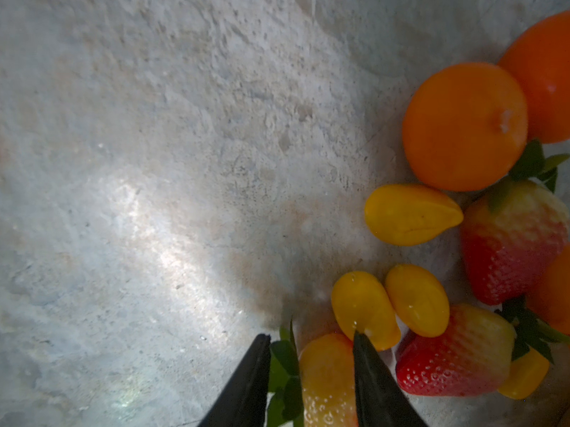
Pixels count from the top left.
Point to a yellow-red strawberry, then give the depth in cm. 324,381, 9.8 centimeters
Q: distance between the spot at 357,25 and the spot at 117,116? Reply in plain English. A string stretched from the spot at 357,25 to the spot at 117,116 would measure 9.1 centimeters.
